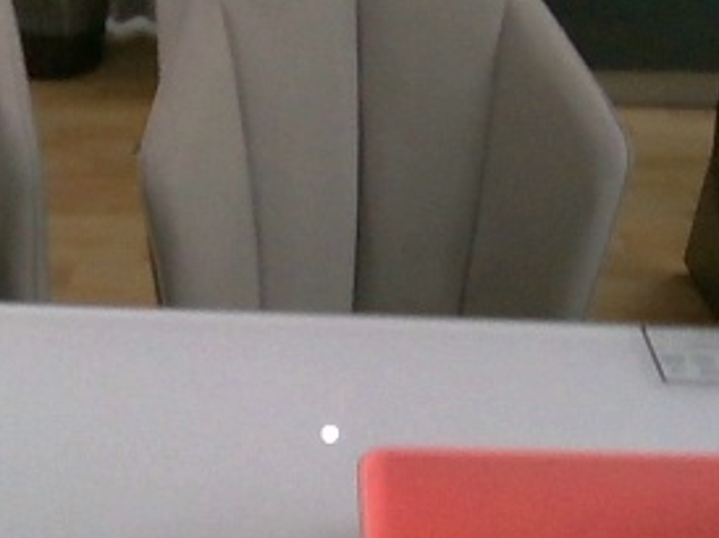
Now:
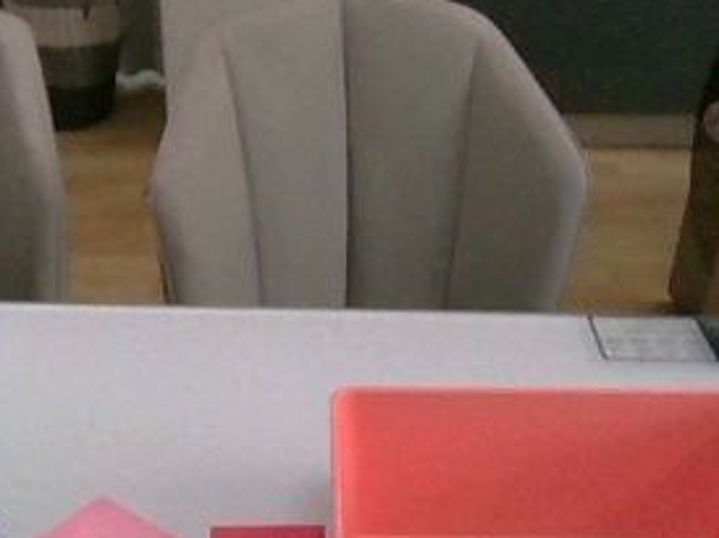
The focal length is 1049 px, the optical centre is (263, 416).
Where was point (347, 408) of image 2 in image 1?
[380, 471]
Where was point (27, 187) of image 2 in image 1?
[1, 161]
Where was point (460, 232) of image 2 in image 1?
[486, 216]
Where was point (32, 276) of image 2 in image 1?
[6, 263]
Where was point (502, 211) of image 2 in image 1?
[535, 194]
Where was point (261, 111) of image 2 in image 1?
[265, 78]
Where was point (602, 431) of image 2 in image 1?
[690, 503]
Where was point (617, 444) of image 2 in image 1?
[707, 518]
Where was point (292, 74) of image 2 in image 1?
[301, 36]
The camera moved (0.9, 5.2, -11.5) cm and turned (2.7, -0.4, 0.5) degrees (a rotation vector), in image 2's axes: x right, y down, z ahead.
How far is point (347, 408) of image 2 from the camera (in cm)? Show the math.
In image 1: (380, 471)
Lens distortion: small
With the camera's turn undone = (380, 471) rotated by (-2.7, 0.4, -0.5) degrees = (389, 520)
Shift in y = 520 - 408 = 112 px
Pixels from centre = 520 - 416 = 104 px
Depth = (focal length * move down - pixels from centre * move ahead) / shift = (1049 * 5.2 - 104 * (-11.5)) / 112 = (5454.8 - (-1196)) / 112 = 6650.8 / 112 = 59.4 cm
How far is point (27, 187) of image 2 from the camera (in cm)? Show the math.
In image 1: (1, 161)
Lens distortion: small
With the camera's turn undone = (1, 161) rotated by (-2.7, 0.4, -0.5) degrees = (9, 215)
Shift in y = 215 - 187 = 28 px
Pixels from centre = 215 - 416 = -201 px
Depth = (focal length * move down - pixels from centre * move ahead) / shift = (1049 * 5.2 - (-201) * (-11.5)) / 28 = (5454.8 - 2311.5) / 28 = 3143.3 / 28 = 112.3 cm
